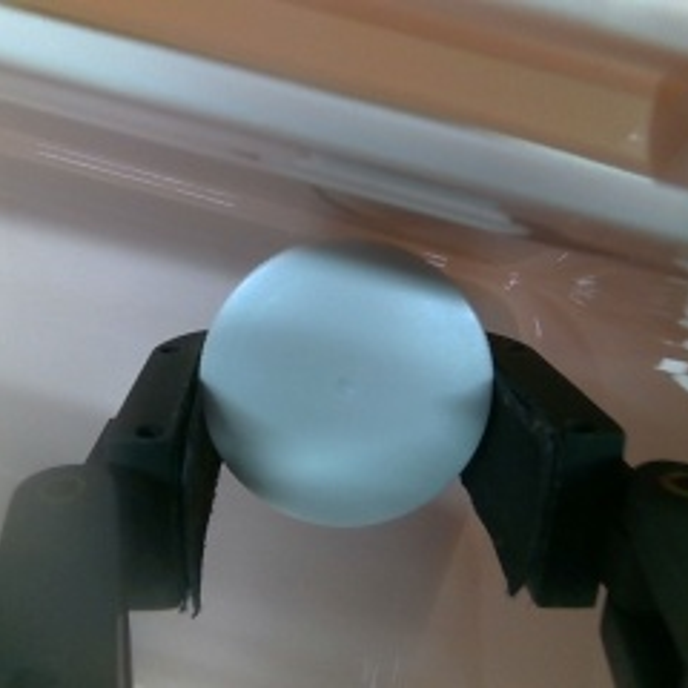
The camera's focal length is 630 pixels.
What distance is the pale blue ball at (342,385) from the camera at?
0.084 meters

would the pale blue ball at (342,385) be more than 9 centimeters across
no

